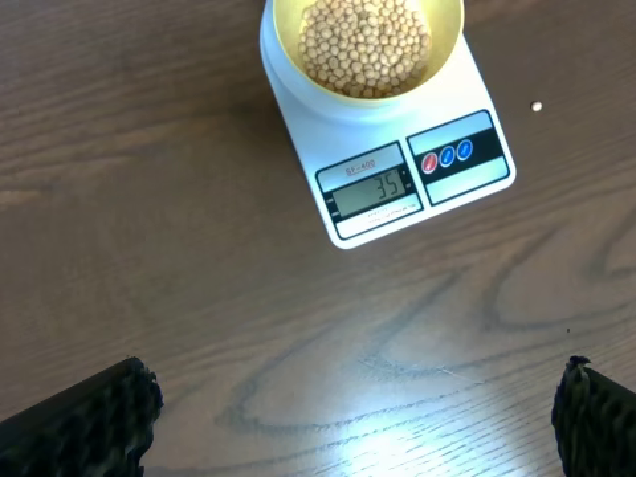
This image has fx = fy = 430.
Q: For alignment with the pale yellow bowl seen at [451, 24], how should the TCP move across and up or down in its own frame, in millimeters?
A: 59 mm to the right / 75 mm up
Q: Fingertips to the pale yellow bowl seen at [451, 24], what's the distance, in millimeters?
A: 260 mm
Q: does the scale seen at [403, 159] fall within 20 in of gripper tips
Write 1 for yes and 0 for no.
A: 1
